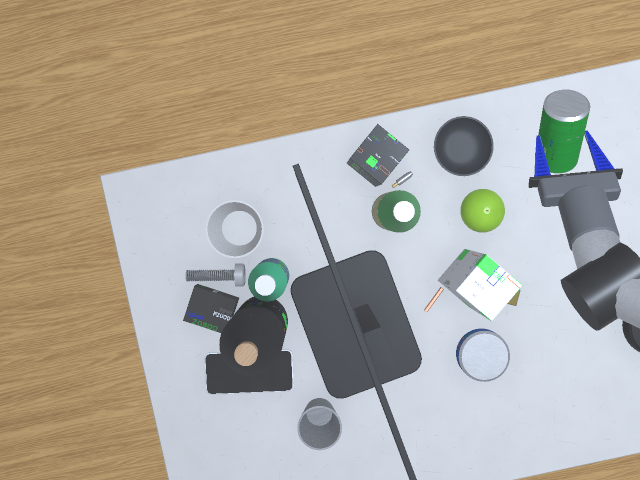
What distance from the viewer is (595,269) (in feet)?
3.325

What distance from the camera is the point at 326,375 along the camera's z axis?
4.371ft

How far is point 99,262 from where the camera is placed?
207.0 centimetres

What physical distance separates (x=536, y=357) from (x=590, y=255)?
354mm

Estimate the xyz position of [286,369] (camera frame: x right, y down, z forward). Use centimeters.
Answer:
(-5.6, 21.8, 133.3)

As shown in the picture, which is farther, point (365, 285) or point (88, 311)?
point (88, 311)

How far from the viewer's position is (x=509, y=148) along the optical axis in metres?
1.330

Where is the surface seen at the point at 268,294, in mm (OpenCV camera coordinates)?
(-75, 80, 1159)

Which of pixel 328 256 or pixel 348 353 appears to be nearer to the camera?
pixel 328 256

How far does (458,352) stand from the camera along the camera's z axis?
131.6 centimetres

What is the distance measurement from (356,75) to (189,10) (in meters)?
0.464

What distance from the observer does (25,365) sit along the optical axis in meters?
2.079

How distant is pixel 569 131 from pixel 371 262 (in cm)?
38.1

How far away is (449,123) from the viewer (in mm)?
1310

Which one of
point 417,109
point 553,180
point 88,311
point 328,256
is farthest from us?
point 88,311

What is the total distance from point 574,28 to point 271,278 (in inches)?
51.41

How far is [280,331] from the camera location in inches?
44.13
